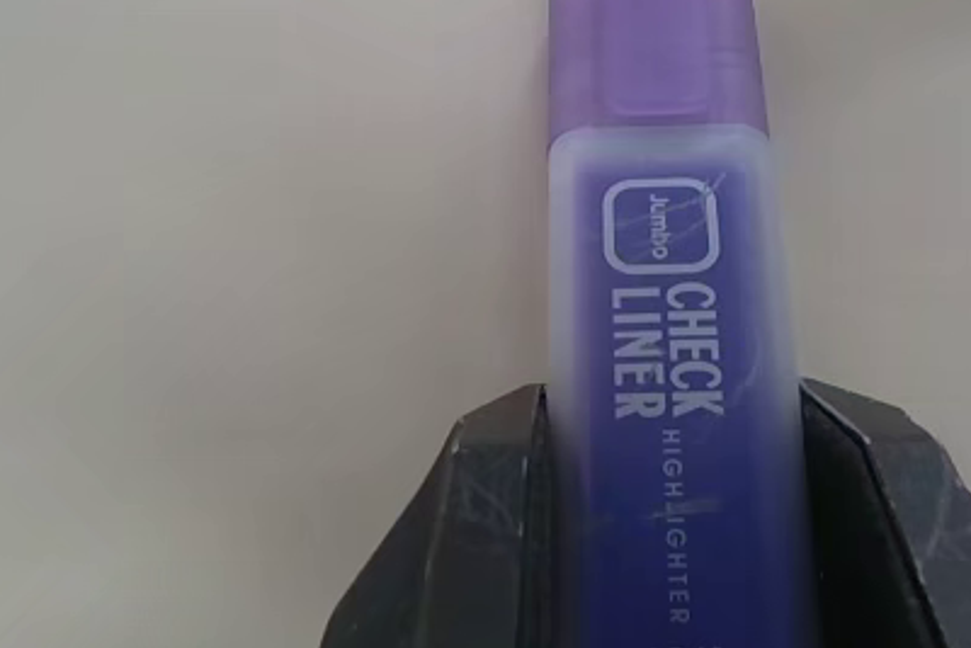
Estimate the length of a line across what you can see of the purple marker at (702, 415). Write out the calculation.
True size ≈ 2.2 cm
Edge pixels: (552, 415), (799, 415)
Apparent size = 799 - 552 = 247 px
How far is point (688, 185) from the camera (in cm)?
9.4
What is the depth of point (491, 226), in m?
0.114
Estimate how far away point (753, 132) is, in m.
0.098
